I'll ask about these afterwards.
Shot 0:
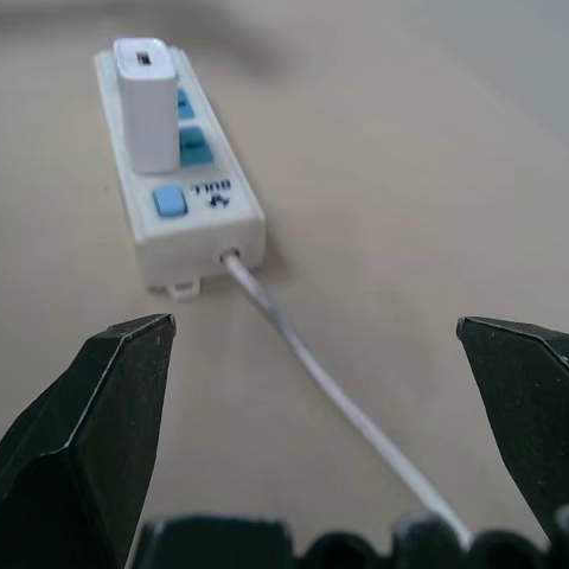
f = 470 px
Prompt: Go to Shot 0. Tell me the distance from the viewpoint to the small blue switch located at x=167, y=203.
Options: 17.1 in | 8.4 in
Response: 8.4 in

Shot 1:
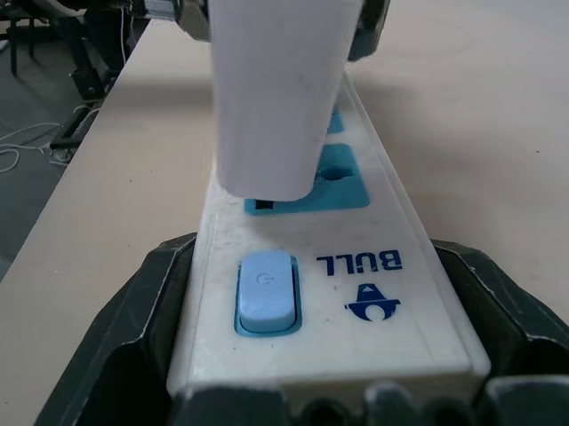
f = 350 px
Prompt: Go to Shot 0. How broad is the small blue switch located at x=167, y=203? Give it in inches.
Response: 0.6 in

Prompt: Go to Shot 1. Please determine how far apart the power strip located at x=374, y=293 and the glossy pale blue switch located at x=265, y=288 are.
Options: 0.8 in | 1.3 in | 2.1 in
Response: 0.8 in

